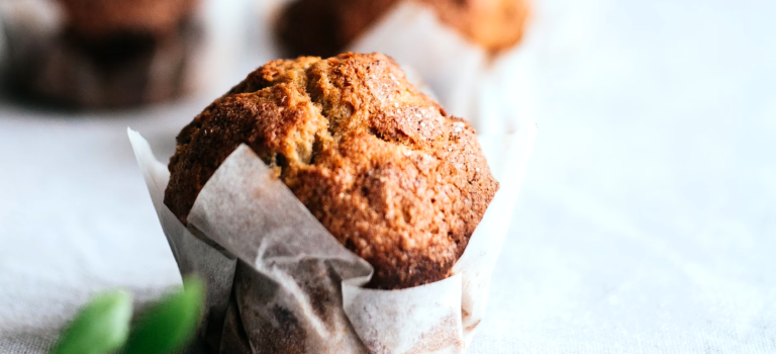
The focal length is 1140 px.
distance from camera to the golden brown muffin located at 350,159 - 25.5 centimeters
